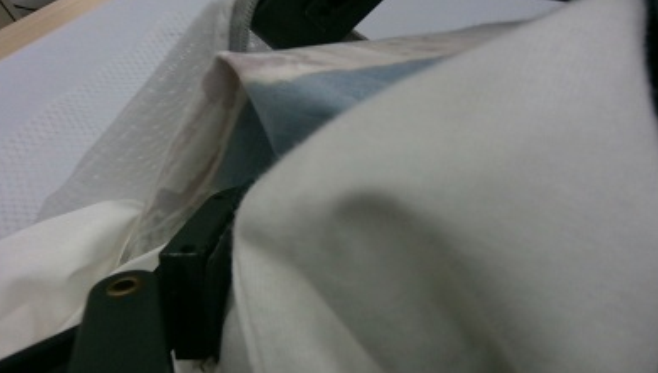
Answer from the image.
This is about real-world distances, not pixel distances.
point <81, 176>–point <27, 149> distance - 58mm
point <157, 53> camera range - 341mm
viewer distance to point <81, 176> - 252mm
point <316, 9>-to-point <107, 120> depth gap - 169mm
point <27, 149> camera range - 269mm
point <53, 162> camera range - 262mm
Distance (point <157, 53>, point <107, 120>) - 91mm
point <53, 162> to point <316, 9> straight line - 245mm
